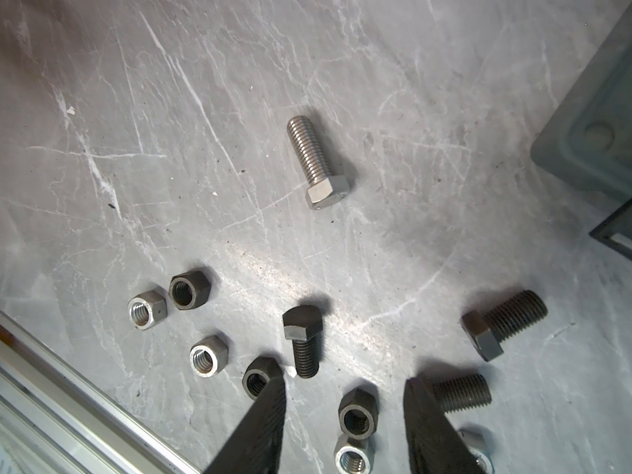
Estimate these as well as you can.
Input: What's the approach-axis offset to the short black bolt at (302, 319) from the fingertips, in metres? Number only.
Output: 0.068
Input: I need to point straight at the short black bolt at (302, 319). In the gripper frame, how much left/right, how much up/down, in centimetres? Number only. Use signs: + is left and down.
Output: +2.4, +3.0
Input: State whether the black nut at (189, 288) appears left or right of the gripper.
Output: left
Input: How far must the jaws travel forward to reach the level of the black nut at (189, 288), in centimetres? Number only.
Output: 10.2
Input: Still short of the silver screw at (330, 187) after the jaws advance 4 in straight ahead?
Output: no
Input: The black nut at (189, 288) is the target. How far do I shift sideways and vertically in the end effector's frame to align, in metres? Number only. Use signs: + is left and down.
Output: +0.111, +0.034
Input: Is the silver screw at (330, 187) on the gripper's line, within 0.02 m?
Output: no
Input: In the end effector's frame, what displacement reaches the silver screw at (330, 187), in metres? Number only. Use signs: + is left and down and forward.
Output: +0.006, -0.043, +0.082
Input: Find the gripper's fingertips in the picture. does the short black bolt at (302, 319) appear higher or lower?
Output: higher
